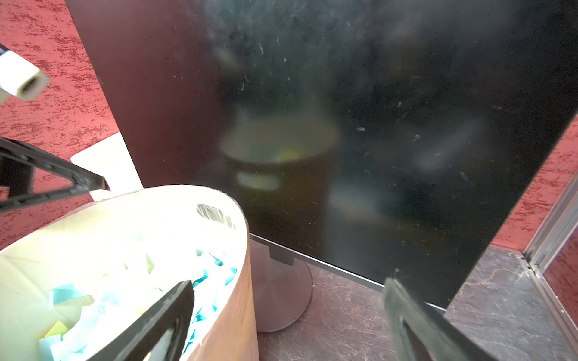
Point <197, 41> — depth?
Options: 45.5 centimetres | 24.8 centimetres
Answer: 24.8 centimetres
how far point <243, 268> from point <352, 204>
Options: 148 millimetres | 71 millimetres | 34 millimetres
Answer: 148 millimetres
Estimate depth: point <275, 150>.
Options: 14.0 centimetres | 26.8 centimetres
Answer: 26.8 centimetres
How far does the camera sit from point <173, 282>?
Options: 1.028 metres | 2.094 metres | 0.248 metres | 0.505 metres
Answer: 0.248 metres
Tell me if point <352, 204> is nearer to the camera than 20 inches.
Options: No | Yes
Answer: Yes
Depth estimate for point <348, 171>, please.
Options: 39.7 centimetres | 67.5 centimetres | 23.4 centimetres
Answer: 23.4 centimetres
